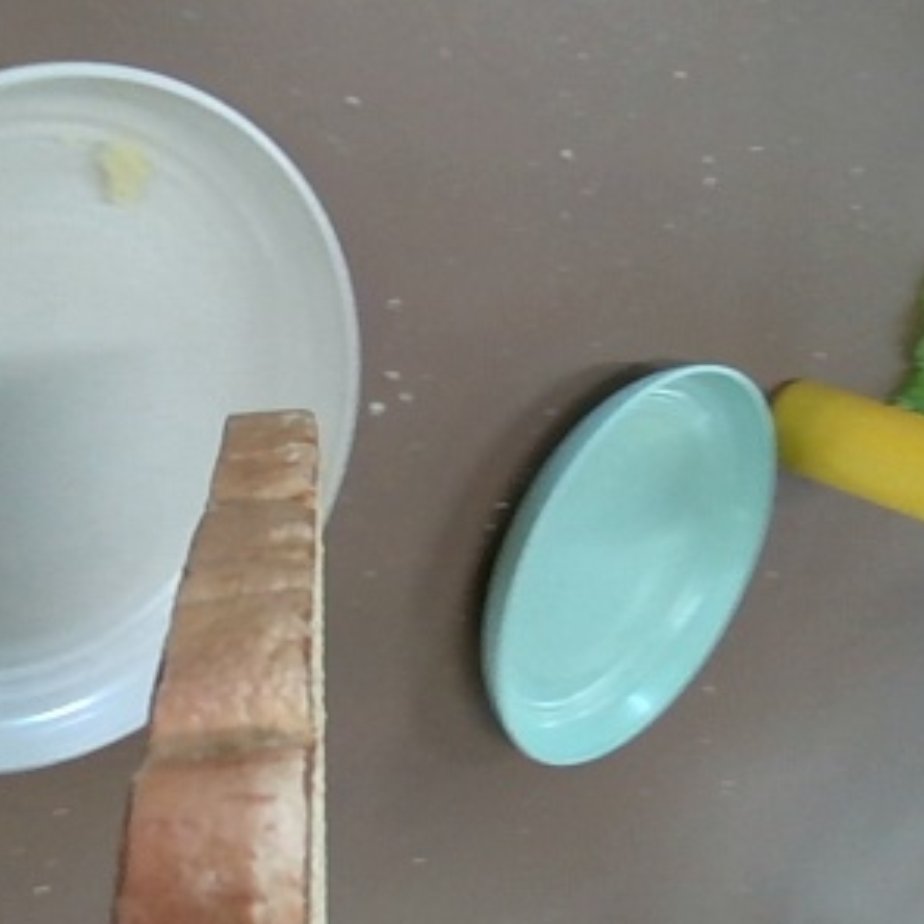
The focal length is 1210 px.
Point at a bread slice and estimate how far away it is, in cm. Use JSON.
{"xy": [223, 841], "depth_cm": 11.5}
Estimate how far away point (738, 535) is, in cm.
61.6
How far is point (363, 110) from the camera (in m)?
0.381
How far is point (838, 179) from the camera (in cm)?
59.1
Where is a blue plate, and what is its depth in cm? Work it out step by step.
Pixel: (632, 544)
Edge pixels: (529, 755), (723, 367)
Span in pixels = √((723 − 529)² + (755 − 367)²) = 434 px
Actual span ≈ 19.7 cm
Depth = focal length × actual span / span in pixels = 1210 × 19.7 / 434 = 54.9 cm
